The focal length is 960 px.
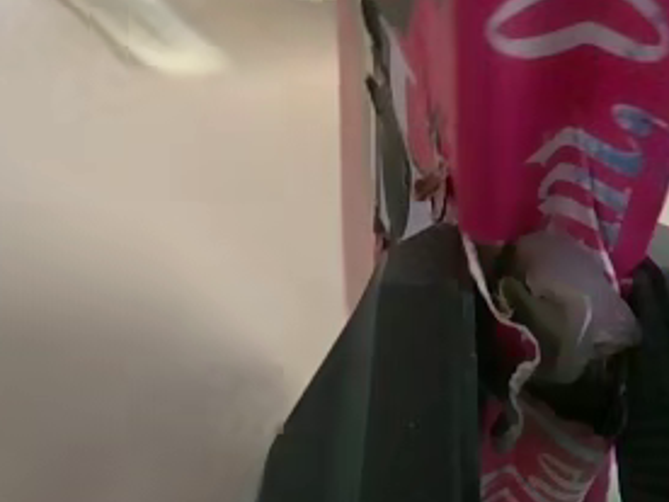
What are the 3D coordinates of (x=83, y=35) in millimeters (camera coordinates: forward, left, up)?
(418, 107, 94)

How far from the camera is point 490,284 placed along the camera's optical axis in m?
0.078

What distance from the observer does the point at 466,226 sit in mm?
78

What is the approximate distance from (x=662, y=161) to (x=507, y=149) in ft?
0.039

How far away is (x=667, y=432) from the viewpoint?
0.224ft

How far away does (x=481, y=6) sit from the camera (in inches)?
2.61

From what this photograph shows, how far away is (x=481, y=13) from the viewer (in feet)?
0.218

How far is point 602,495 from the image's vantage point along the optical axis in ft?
0.294

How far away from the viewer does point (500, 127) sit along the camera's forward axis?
0.071m

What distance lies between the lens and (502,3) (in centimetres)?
6.5

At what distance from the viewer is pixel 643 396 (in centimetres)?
7.3

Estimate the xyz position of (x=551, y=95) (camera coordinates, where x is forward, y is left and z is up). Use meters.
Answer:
(0.068, -0.016, 0.011)

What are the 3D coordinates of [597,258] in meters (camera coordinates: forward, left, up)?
(0.075, -0.021, -0.001)
